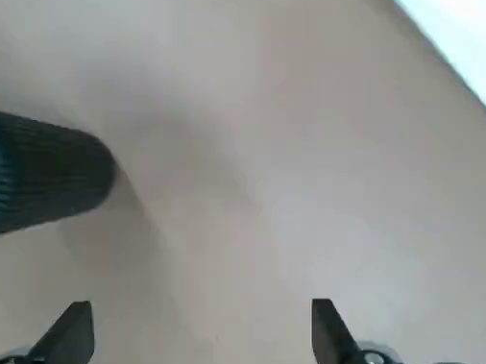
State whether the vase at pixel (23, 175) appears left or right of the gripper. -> left
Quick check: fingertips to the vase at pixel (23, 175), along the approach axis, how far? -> 11.2 centimetres
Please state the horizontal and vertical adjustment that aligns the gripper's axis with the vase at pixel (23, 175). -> 13.6 centimetres left, 3.9 centimetres up
